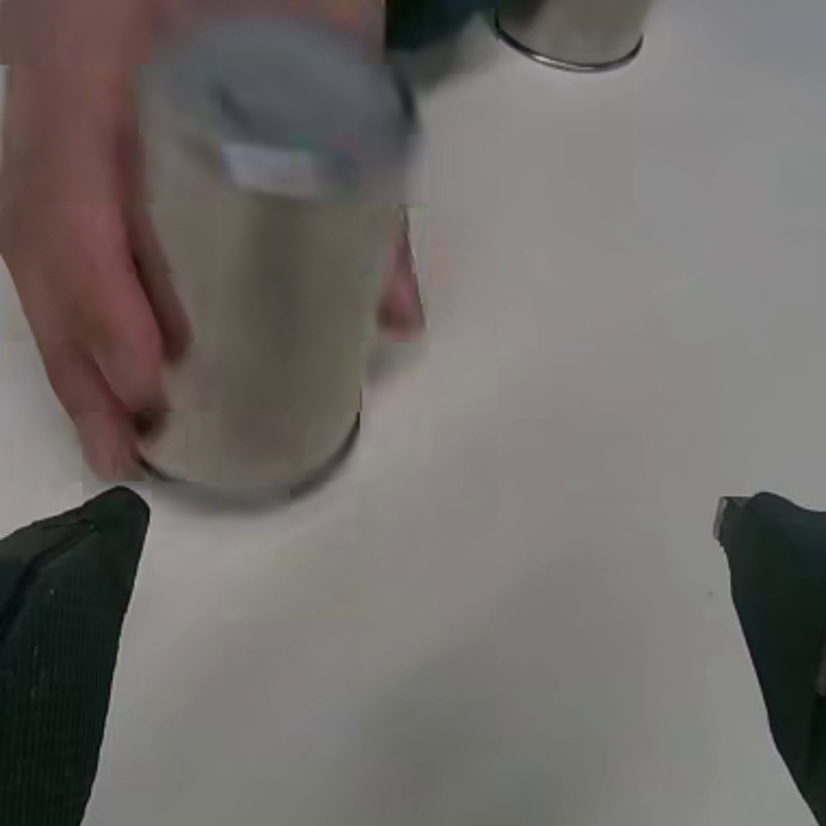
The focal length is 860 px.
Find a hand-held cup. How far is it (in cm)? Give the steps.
Position in the image: (263, 295)
Edge pixels: (165, 257), (393, 257)
Size in pixels = 393 − 165 = 228 px
Physical size ≈ 4.1 cm
Distance = focal length × physical size ÷ size in pixels = 860 × 4.1 ÷ 228 = 15.5 cm
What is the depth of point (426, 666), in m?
0.17
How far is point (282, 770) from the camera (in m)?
0.16
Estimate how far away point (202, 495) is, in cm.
19.5
